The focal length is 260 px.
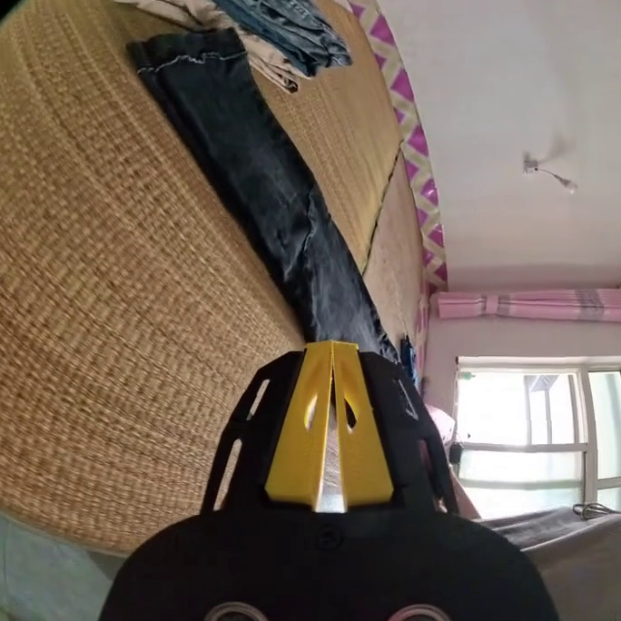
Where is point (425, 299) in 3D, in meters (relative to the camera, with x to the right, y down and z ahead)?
(0.977, -0.115, 2.048)

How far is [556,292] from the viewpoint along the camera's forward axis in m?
1.58

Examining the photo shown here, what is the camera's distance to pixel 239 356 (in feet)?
0.93

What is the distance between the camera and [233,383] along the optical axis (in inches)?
10.67

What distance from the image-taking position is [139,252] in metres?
0.19

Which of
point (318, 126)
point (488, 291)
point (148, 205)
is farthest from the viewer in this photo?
point (488, 291)

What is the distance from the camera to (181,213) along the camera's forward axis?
0.23 meters

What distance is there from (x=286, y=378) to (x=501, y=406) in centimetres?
230.7

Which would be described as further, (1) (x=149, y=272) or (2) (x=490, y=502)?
(2) (x=490, y=502)

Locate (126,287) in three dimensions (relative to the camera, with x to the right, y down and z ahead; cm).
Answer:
(-15.1, -2.3, 18.1)

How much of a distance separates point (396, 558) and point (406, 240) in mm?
1461

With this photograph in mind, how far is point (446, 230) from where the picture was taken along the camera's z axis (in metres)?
1.88

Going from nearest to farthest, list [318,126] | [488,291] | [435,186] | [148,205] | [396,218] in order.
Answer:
[148,205], [318,126], [396,218], [435,186], [488,291]

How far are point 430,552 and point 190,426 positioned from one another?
23.7cm

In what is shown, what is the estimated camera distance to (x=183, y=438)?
20.6 cm

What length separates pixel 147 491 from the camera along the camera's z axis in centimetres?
15.9

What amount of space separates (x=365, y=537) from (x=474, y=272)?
2.55m

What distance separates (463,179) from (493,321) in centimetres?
126.1

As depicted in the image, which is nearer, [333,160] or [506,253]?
[333,160]

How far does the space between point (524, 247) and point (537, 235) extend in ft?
0.54

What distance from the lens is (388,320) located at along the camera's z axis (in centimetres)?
89.4

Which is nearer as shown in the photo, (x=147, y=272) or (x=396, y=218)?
(x=147, y=272)

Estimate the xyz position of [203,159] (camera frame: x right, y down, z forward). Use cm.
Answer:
(-12.0, -16.8, 24.7)
